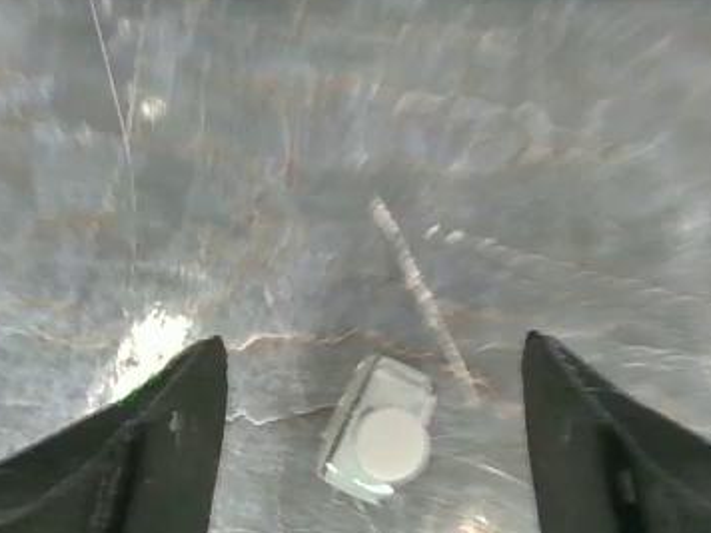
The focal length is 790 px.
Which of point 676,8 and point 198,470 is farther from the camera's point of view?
point 676,8

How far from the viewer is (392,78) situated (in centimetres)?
24.1

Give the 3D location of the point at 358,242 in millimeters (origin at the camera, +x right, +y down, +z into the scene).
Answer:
(1, -7, 234)

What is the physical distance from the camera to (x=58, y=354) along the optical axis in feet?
0.741

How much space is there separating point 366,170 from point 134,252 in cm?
7.2

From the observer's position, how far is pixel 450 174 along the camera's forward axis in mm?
238

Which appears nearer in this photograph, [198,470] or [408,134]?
[198,470]

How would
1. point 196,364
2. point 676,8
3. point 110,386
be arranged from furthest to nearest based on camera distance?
point 676,8, point 110,386, point 196,364

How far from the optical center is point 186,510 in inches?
4.90

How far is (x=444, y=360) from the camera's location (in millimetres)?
231

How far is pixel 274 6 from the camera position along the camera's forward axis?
9.52 inches

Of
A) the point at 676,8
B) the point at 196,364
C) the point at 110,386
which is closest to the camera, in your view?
the point at 196,364

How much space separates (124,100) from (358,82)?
0.070 metres

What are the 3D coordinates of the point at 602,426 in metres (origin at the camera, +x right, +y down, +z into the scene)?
(0.032, 0.021, 0.101)

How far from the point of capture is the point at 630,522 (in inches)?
3.54

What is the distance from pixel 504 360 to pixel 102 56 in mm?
151

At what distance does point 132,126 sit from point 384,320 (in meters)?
0.094

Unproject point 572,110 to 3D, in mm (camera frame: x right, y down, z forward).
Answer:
(68, -49, 243)

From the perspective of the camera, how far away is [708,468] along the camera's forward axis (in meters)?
0.087

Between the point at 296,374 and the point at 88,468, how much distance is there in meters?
0.139

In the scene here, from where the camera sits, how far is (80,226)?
23.1 centimetres

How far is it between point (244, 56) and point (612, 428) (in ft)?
0.578

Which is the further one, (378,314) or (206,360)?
(378,314)
